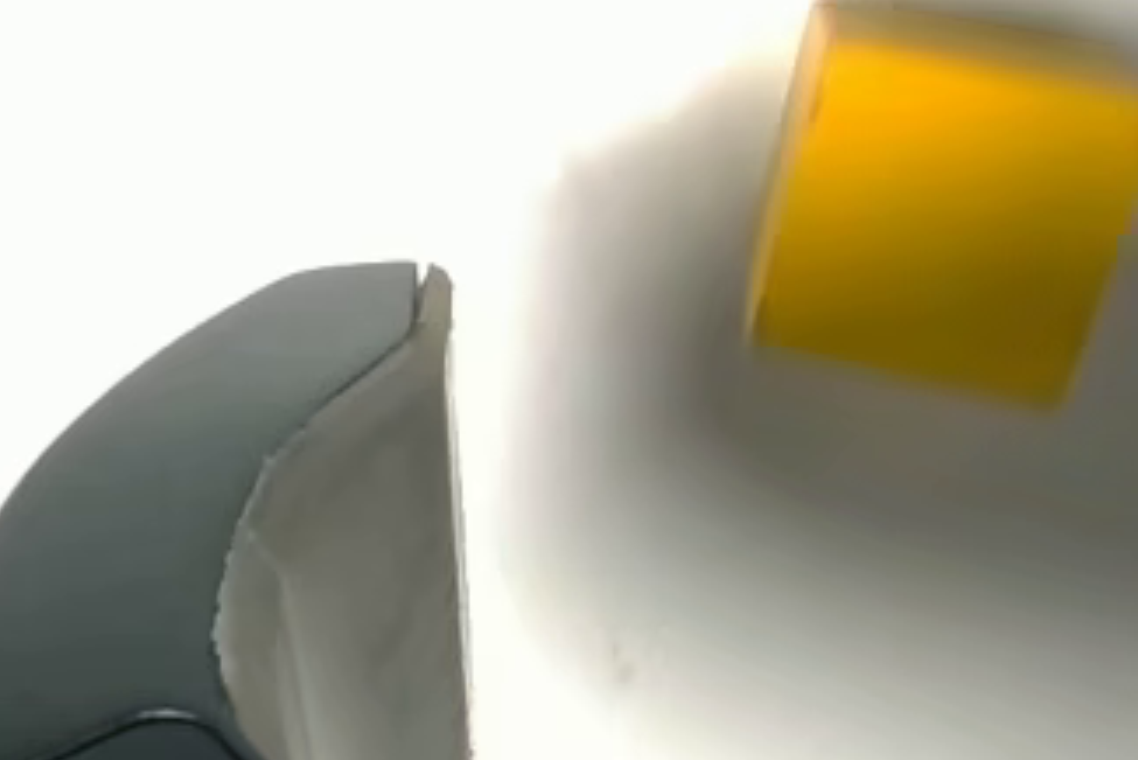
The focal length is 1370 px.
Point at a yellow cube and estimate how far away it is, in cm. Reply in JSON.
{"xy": [961, 173], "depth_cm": 17.3}
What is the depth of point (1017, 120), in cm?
16.9
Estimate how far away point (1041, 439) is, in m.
0.21
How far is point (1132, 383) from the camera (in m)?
0.21
